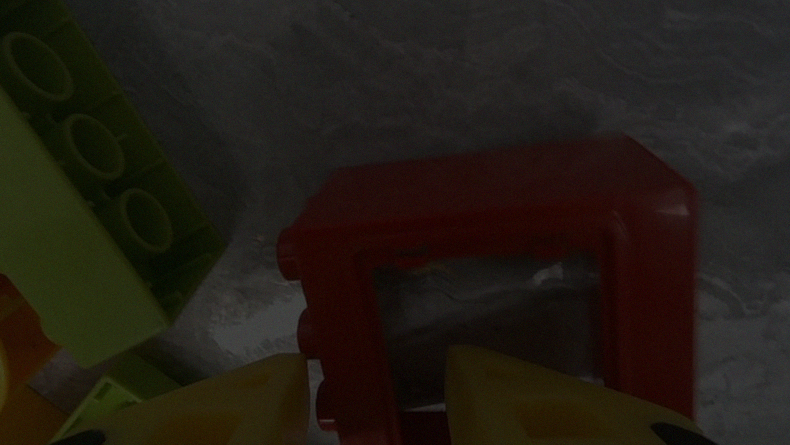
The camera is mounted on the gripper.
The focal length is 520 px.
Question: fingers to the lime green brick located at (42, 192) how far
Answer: about 6.3 cm

